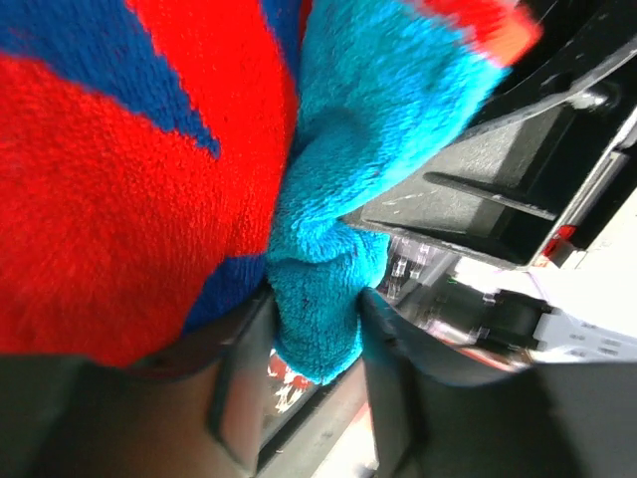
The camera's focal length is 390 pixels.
If you stretched a string from the surface at x=461, y=134 straight to the surface at x=92, y=63, how long would it be, in inches? Tell me briefly. -> The estimated distance from the surface at x=92, y=63 to the surface at x=461, y=134 is 4.0 inches.
what is distance of the surface at x=461, y=134 to the camera
In inches, please. Tell me briefly. -> The camera sees the surface at x=461, y=134 at a depth of 4.8 inches.
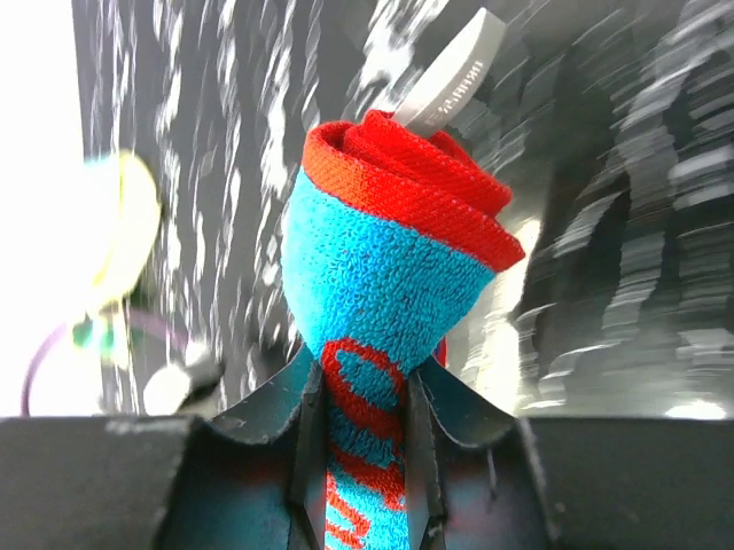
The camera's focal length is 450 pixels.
If you stretched a string from the surface at x=95, y=246 straight to the surface at x=330, y=23, how long would it be, in inches? Tell me briefly. -> The estimated distance from the surface at x=330, y=23 to the surface at x=95, y=246 is 16.2 inches.
what is distance of the surface at x=96, y=322 to the camera
In inches, please. Tell me briefly. -> The camera sees the surface at x=96, y=322 at a depth of 23.0 inches.
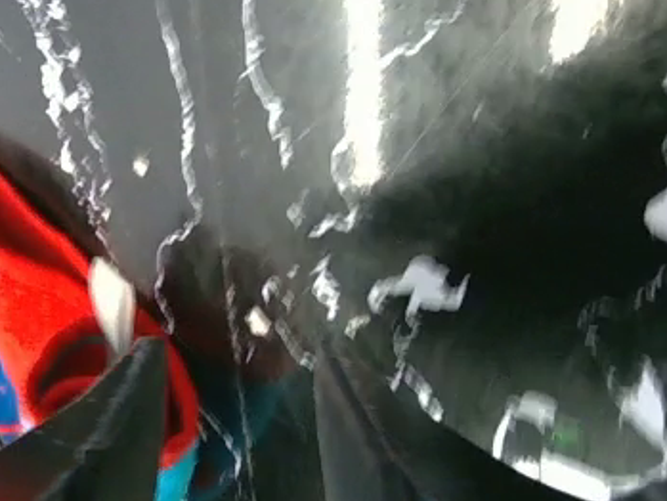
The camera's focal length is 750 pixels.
If you stretched a string from the surface at x=645, y=264 straight to the surface at x=645, y=339, how long would it be, in inches? Tell me briefly. -> The estimated distance from the surface at x=645, y=339 to the surface at x=645, y=264 is 0.5 inches.
what is distance of the surface at x=645, y=339 to the camera
In inches, please. Tell me briefly. -> The camera sees the surface at x=645, y=339 at a depth of 4.6 inches.
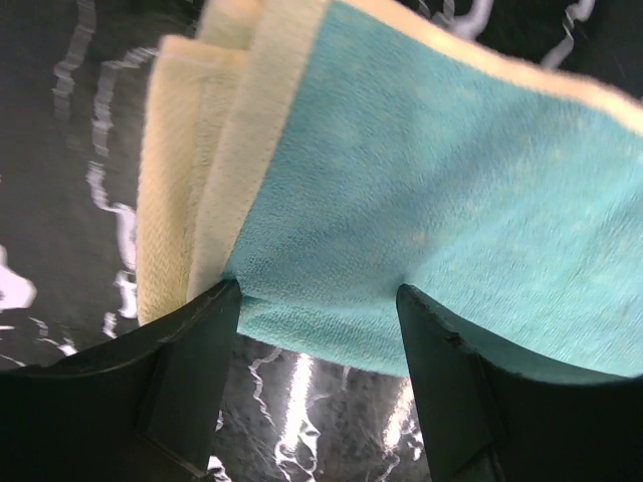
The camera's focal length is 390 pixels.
If you stretched a string from the surface at x=104, y=220 straight to the surface at x=299, y=338, how long would it be, in inches? Tell me briefly. -> The estimated distance from the surface at x=299, y=338 to the surface at x=104, y=220 is 3.5 inches.
what is distance of the surface at x=378, y=223 to the camera
In inches, please. Tell me briefly. -> The camera sees the surface at x=378, y=223 at a depth of 5.6 inches.
